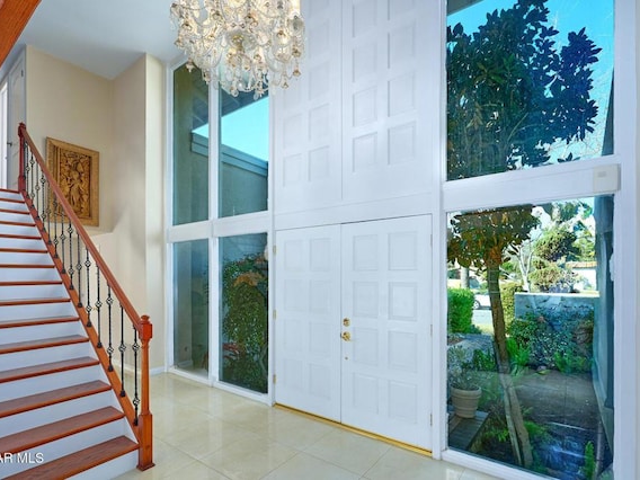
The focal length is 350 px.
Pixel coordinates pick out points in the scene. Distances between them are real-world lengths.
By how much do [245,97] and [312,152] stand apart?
1.60m

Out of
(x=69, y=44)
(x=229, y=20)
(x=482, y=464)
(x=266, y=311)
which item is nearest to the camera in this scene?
(x=229, y=20)

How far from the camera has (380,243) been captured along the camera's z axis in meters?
3.40

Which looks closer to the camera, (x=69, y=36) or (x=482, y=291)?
(x=482, y=291)

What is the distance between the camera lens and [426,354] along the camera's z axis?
121 inches

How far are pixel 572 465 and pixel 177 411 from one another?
3.82 meters

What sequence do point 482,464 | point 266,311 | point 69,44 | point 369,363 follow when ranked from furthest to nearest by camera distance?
point 69,44 > point 266,311 > point 369,363 > point 482,464

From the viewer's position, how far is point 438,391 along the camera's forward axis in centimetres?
300

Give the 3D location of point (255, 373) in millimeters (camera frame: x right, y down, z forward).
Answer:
(-836, 1728, 4547)

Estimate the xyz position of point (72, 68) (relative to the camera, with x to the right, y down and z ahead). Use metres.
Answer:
(-4.07, -2.83, 5.82)

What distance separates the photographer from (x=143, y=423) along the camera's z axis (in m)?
2.94

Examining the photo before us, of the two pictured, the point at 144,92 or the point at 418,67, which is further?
the point at 144,92

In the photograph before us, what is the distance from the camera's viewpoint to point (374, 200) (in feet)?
11.3

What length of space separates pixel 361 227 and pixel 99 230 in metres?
4.81

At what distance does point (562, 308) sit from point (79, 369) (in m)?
4.09

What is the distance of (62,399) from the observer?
112 inches

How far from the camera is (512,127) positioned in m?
2.84

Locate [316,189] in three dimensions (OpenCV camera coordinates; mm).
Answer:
(-42, -554, 3887)

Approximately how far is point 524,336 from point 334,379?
1.87 metres

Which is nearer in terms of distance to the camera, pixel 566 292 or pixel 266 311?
pixel 566 292

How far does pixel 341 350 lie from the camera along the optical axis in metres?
3.64

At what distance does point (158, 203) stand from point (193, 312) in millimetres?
1855

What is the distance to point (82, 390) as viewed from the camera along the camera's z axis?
3.04 meters
